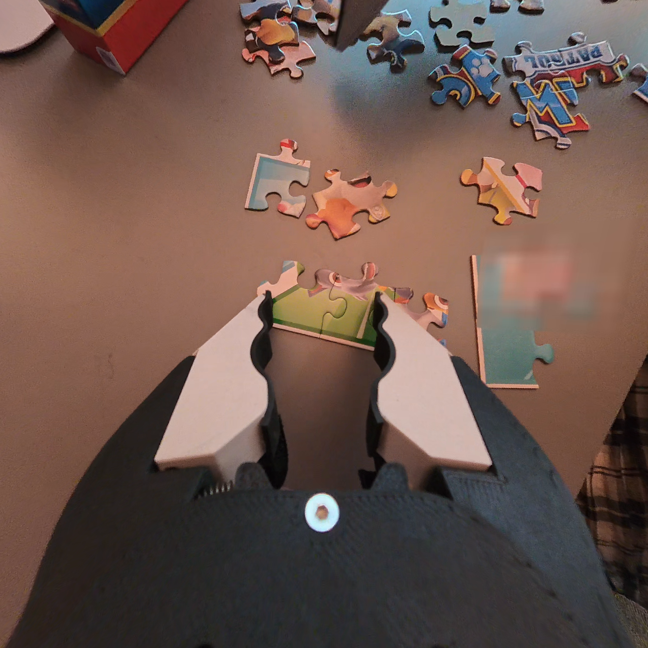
Between the spot at (340, 306) and the spot at (46, 535), how far is it, in centimetres? Round it. Leave out the unit.

18

Range to the spot at (615, 158), in centimetres? Round it. Leave out the unit.

18

Estimate depth: the spot at (386, 347). [centimetres] Round it. Leave out the unit.

10

Which of the spot at (51, 380) and the spot at (240, 617) is the camera farther from?

spot at (51, 380)

closer to camera: the spot at (46, 535) or the spot at (618, 101)?

spot at (46, 535)

The spot at (240, 617) from the spot at (615, 158), distance, in centimetres? Round it. Leave out the unit.

29

More than 10 cm between the camera and the spot at (340, 306)?

Yes

How far apart are the spot at (386, 347) and the spot at (618, 101) in real space, point to point, in centimetres? Round it. Leave out the unit.

25

